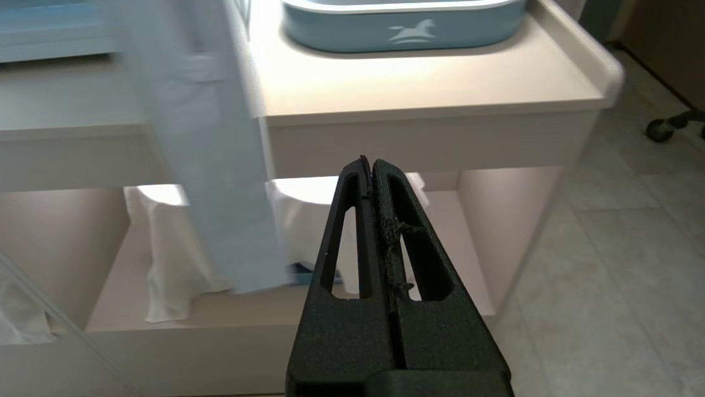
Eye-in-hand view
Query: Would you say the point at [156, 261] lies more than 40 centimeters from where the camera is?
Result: Yep
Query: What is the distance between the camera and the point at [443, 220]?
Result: Approximately 98.4 centimeters
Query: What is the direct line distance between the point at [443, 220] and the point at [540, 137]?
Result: Approximately 49.9 centimeters
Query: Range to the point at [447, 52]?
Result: Approximately 53.7 centimeters
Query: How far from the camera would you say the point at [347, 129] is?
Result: Approximately 46.8 centimeters
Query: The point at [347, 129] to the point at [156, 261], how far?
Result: Approximately 51.8 centimeters
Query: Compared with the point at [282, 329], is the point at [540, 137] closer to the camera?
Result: Yep
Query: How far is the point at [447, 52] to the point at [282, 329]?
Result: Approximately 59.1 centimeters
